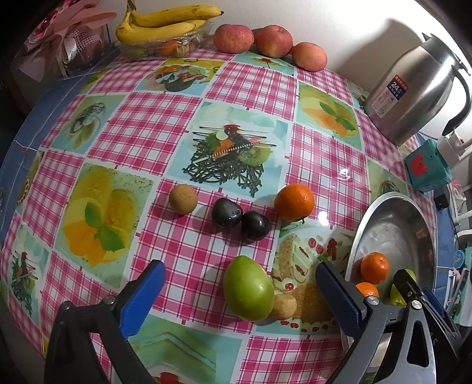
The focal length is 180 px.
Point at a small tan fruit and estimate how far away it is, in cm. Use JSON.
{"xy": [182, 196], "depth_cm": 14.6}
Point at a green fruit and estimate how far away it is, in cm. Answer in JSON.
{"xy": [248, 289], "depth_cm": 11.9}
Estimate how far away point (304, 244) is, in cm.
17.0
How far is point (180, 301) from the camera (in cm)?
14.0
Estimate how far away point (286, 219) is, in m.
0.159
